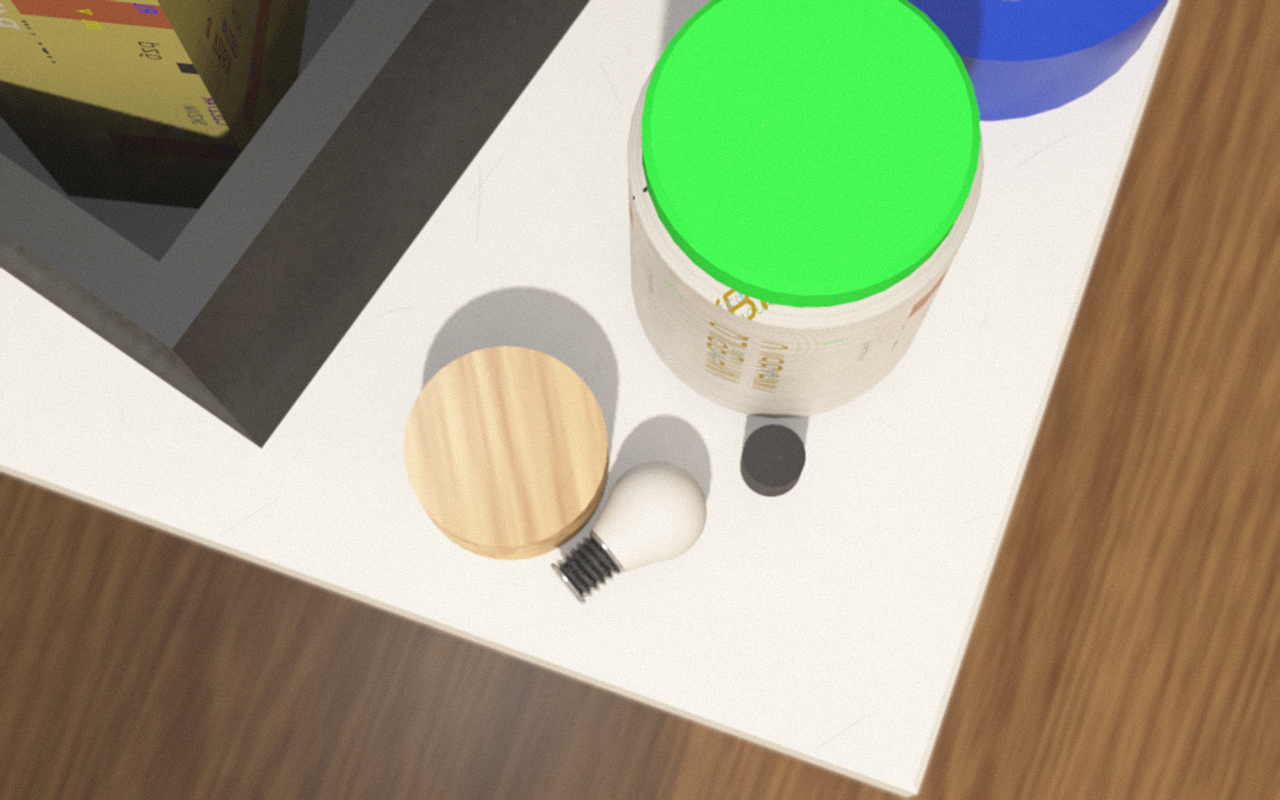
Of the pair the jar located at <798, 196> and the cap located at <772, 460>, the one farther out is the cap.
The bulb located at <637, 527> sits 0.595 m from the camera.
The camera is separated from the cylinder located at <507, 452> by 0.597 m.
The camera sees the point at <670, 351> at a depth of 0.600 m.
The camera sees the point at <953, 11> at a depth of 0.596 m.
